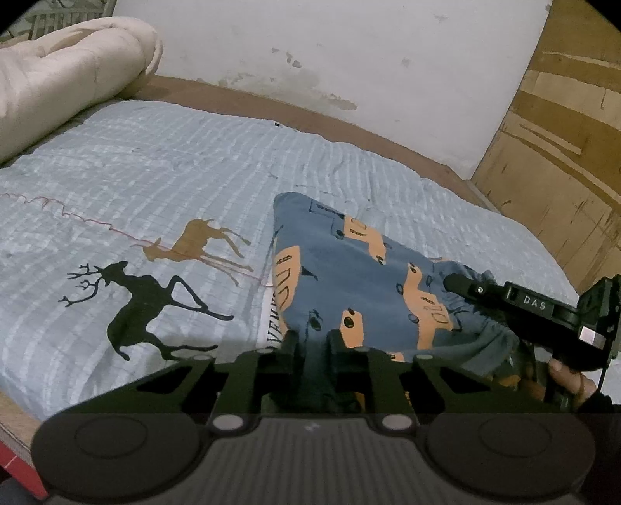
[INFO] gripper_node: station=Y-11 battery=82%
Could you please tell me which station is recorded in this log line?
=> The recorded station is Y-11.
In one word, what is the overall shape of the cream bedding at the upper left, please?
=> Cylindrical
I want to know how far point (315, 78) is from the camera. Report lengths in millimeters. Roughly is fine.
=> 1159
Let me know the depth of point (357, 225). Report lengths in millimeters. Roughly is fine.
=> 265
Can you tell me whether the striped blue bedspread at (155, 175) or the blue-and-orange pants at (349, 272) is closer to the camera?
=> blue-and-orange pants
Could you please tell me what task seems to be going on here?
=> Handling or folding a garment
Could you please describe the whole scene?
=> A blue garment with orange animal prints lies on a pale striped sheet decorated with deer figures. A black gripper is in the foreground, and a hand is holding a black device at the right. Behind them are a cream bedding roll, a worn white wall and a brown wood-like panel.
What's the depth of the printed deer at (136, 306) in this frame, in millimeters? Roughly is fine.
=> 148
